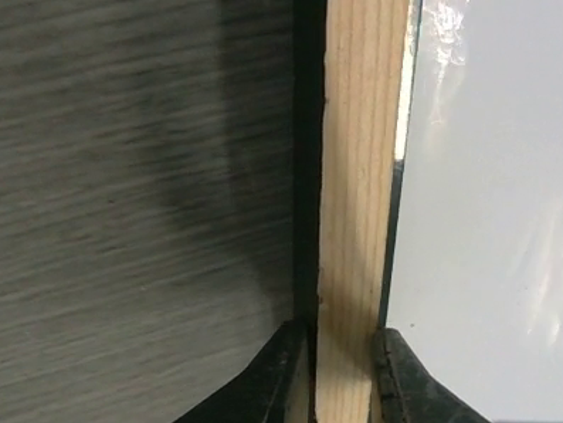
Prompt: farther from camera: point 212,273 than point 555,374? Return a boolean.
Response: False

Prompt: Please determine whether point 41,339 is closer to the camera than point 233,396. Return a boolean.
Response: False

Prompt: camera to point 305,136 distance pls
Give it in inches.
Response: 5.2 inches

Prompt: Estimate the distance from the camera to point 528,328. Give it in inches.
Response: 7.6 inches

Prompt: how far away is point 290,198 from the camera in this shot
Give it in inches.
Response: 5.8 inches

Prompt: Roughly how far is point 555,374 from point 305,136 in the actual scene (inches)?
Response: 5.6 inches

